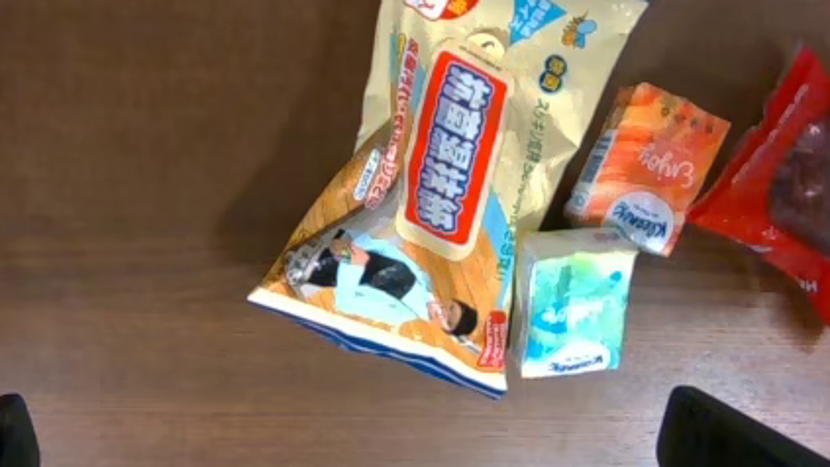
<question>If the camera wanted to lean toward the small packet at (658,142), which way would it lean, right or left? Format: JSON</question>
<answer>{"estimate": "right"}</answer>
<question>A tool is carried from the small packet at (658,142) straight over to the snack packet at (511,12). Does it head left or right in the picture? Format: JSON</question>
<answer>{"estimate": "left"}</answer>
